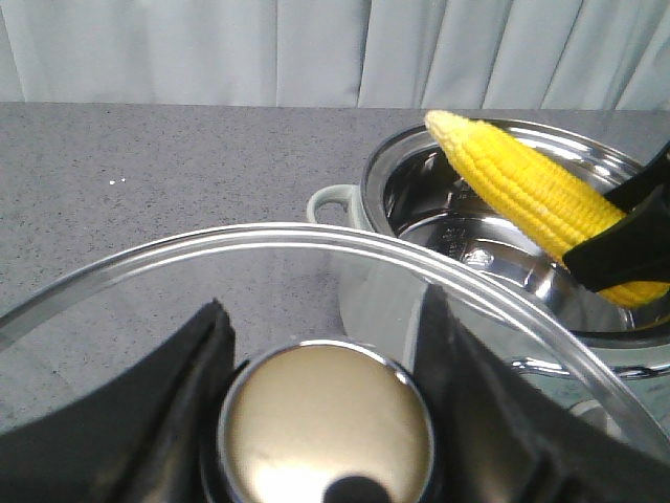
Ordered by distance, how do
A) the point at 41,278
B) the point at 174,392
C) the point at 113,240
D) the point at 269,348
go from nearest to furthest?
the point at 174,392
the point at 269,348
the point at 41,278
the point at 113,240

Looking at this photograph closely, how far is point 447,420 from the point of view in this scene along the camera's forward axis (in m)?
0.099

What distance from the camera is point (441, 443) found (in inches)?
3.78

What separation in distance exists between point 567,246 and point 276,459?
259 millimetres

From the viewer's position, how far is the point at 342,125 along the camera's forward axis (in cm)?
69.0

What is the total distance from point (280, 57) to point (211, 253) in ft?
1.734

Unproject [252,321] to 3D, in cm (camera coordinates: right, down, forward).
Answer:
(-6.8, 7.6, 41.8)

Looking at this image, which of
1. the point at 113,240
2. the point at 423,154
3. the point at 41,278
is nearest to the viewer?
the point at 423,154

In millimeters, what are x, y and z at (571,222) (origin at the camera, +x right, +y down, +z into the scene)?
(137, -3, 300)

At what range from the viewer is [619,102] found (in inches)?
31.52

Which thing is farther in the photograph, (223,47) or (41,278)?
(223,47)

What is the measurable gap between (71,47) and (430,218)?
0.486 metres

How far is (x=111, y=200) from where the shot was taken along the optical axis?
0.526 metres

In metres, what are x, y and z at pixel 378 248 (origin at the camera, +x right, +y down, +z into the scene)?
(0.017, 0.008, 0.204)

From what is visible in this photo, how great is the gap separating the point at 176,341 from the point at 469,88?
0.722 metres

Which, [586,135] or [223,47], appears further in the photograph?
[586,135]

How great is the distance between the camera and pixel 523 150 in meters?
0.316

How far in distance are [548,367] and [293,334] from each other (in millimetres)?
259

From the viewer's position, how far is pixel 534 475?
0.069 meters

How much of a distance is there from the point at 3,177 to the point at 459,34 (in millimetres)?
567

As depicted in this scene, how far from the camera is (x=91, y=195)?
1.738ft

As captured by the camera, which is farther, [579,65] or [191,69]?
[579,65]

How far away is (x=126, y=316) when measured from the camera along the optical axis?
40.1cm
